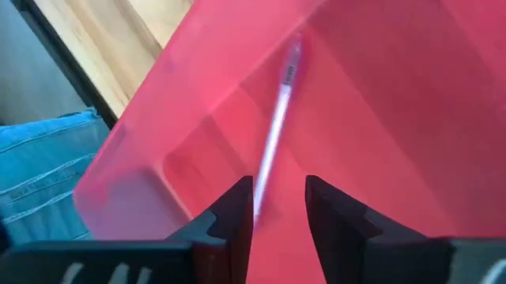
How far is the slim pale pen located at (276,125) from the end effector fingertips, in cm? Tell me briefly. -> Around 4.8cm, I'd say.
